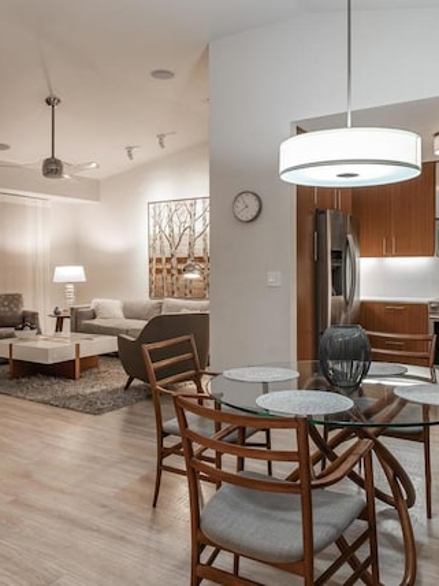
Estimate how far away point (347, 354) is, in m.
2.385
